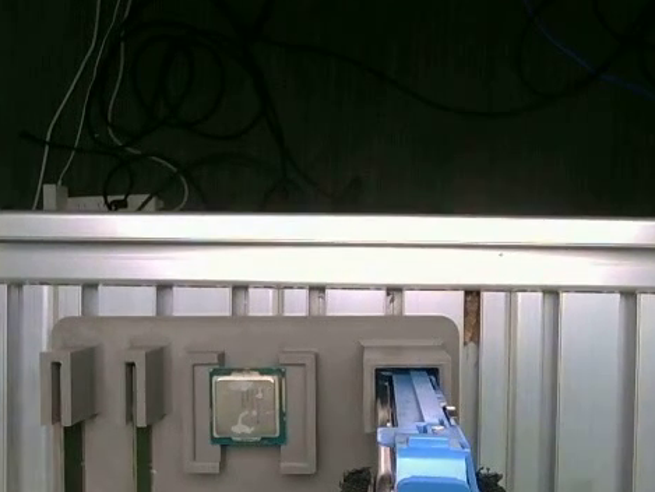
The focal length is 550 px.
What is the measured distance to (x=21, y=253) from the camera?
301 mm

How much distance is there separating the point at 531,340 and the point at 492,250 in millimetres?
50

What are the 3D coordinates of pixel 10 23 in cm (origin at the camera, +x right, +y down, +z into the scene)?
(-66.4, -46.7, 122.3)

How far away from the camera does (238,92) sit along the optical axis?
1.16m

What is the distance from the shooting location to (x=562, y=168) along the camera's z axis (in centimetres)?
108.8

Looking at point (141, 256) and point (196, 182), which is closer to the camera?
point (141, 256)

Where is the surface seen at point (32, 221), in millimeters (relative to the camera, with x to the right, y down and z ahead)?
(-154, -12, 300)

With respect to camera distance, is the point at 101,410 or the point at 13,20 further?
the point at 13,20

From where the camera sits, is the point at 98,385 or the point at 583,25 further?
the point at 583,25

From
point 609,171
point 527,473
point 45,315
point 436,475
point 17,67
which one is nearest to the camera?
point 436,475

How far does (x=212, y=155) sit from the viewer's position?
115.6 cm

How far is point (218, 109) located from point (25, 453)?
37.33 inches

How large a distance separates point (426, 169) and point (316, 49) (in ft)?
1.08

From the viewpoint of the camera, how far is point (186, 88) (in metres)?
1.17

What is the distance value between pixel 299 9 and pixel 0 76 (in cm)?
64.7

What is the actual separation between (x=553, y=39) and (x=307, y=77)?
1.638 feet

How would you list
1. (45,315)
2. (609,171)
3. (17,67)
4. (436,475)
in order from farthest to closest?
(17,67) → (609,171) → (45,315) → (436,475)

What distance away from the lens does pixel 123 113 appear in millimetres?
1183

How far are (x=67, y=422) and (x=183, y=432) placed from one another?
2.09 inches

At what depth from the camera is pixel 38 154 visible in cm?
119.9

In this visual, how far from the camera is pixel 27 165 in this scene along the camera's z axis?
3.938 feet

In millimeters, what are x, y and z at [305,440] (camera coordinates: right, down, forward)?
(-11, 95, 266)

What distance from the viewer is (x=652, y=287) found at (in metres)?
0.27
